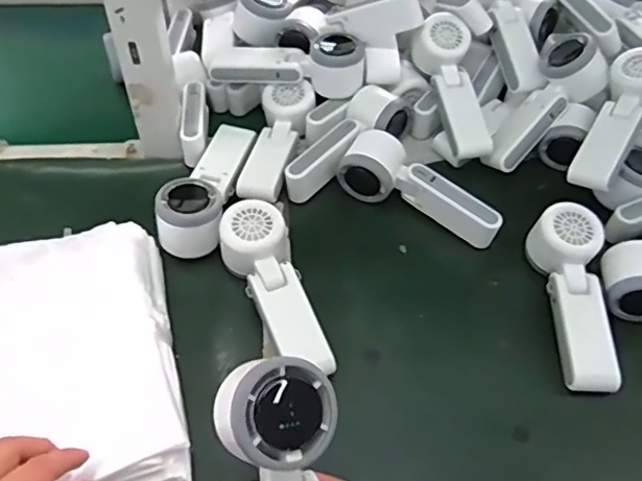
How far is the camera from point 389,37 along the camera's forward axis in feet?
2.14

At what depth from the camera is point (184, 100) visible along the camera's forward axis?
641mm

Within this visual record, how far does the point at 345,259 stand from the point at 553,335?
19.9cm

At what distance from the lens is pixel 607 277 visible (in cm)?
53.8

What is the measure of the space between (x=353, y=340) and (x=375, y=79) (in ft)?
0.99

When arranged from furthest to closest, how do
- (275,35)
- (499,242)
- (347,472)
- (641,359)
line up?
(275,35) → (499,242) → (641,359) → (347,472)

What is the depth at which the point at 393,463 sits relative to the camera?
18.83 inches

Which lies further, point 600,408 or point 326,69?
point 326,69

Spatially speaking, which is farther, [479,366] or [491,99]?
[491,99]

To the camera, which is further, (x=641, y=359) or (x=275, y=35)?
(x=275, y=35)

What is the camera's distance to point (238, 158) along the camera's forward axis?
609mm

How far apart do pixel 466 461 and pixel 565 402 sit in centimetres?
10.0

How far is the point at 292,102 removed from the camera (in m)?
0.64

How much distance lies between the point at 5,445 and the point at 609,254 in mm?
499

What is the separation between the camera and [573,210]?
55.3 centimetres

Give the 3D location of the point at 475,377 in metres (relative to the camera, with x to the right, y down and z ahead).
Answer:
(0.129, 0.113, 0.506)

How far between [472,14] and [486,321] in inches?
12.99

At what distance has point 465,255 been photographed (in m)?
0.59

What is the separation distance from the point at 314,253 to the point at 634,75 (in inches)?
14.49

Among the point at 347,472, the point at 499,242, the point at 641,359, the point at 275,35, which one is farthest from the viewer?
the point at 275,35

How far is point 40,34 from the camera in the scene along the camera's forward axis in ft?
6.24

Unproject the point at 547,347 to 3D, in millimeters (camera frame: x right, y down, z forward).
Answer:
(197, 93, 528)

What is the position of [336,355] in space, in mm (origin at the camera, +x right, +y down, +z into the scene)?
(13, 96, 514)
